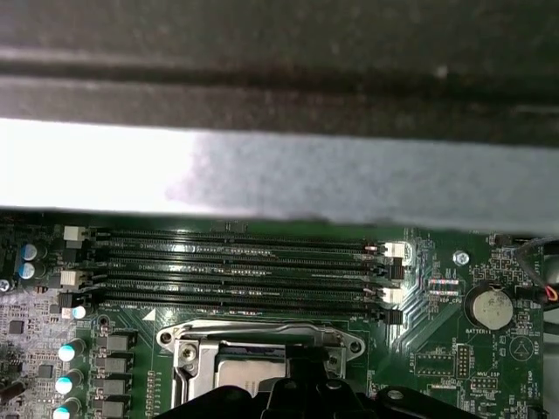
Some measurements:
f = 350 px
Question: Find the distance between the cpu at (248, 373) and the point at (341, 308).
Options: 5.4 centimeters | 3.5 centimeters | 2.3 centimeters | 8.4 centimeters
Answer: 5.4 centimeters

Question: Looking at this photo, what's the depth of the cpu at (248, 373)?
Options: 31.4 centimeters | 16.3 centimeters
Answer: 16.3 centimeters

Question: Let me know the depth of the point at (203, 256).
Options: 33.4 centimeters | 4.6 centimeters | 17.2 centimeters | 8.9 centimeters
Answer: 17.2 centimeters

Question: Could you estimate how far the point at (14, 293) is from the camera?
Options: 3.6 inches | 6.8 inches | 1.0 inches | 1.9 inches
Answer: 6.8 inches

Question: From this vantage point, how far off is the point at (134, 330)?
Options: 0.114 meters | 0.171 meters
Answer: 0.171 meters

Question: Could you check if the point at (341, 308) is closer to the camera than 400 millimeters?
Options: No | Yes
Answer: Yes

